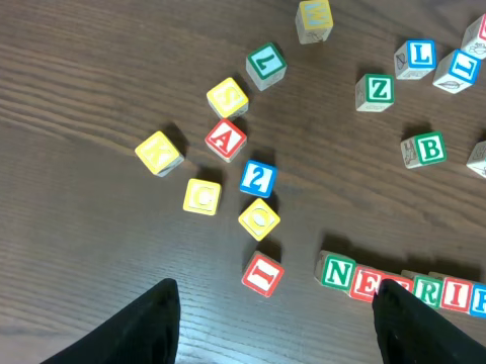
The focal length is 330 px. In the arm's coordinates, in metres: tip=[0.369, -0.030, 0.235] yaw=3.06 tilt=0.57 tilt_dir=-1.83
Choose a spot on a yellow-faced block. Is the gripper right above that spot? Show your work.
Yellow-faced block: at (259, 220)
Where the gripper would land: (245, 240)
Gap right in the picture ≈ 0.012 m
Gap up in the picture ≈ 0.020 m
Picture right, in the arm's axes = (cos(yaw), sin(yaw)) = (cos(3.06), sin(3.06)) = (-0.997, 0.082)
Picture up, in the arm's axes = (-sin(yaw), cos(yaw)) = (-0.082, -0.997)
Move = gap right × picture right + gap up × picture up = 0.012 × (-0.997, 0.082) + 0.020 × (-0.082, -0.997) = (-0.014, -0.019) m
Target = tip + move = (0.369, -0.030) + (-0.014, -0.019) = (0.355, -0.049) m
Distance to move = √((-0.014)² + (-0.019)²) = 0.024 m
Lined up (within 0.02 m)? 0.024 ≥ 0.02, so no
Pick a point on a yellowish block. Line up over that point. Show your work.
Yellowish block: at (161, 157)
Where the gripper would land: (245, 240)
Gap right in the picture ≈ -0.080 m
Gap up in the picture ≈ 0.077 m
Picture right, in the arm's axes = (cos(yaw), sin(yaw)) = (cos(3.06), sin(3.06)) = (-0.997, 0.082)
Picture up, in the arm's axes = (-sin(yaw), cos(yaw)) = (-0.082, -0.997)
Move = gap right × picture right + gap up × picture up = -0.080 × (-0.997, 0.082) + 0.077 × (-0.082, -0.997) = (0.073, -0.083) m
Target = tip + move = (0.369, -0.030) + (0.073, -0.083) = (0.442, -0.113) m
Distance to move = √(0.073² + (-0.083)²) = 0.111 m
Lined up already (within 0.02 m)? 0.111 ≥ 0.02, so no
